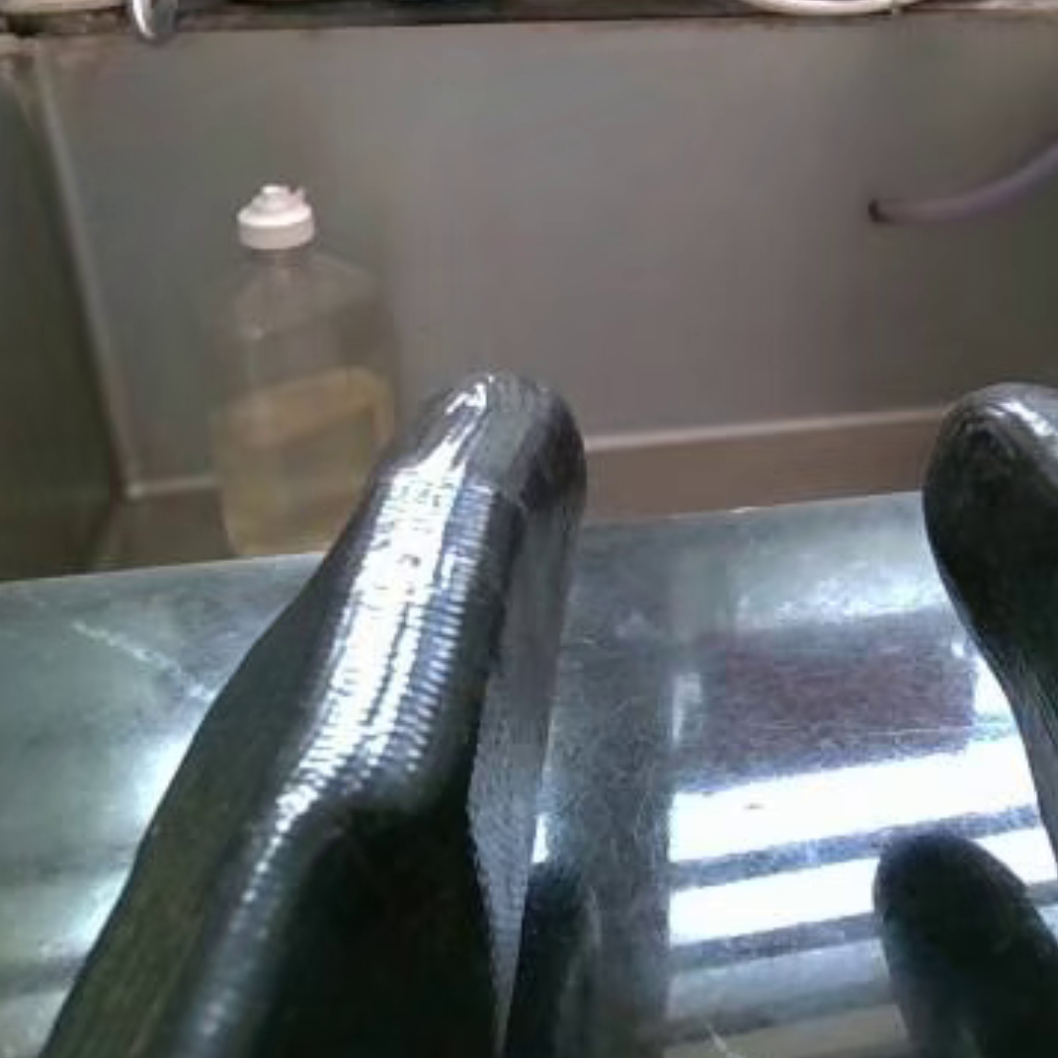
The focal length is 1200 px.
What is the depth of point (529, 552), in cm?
7.5
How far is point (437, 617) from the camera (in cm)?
6.4
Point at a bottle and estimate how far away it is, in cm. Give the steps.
Pixel: (306, 401)
Endpoints: (223, 370), (389, 370)
Size in pixels = 389 - 223 = 166 px
Actual size ≈ 7.0 cm
Distance from the camera = focal length × actual size / size in pixels = 1200 × 7.0 / 166 = 50.6 cm
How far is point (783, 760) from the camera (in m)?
0.108
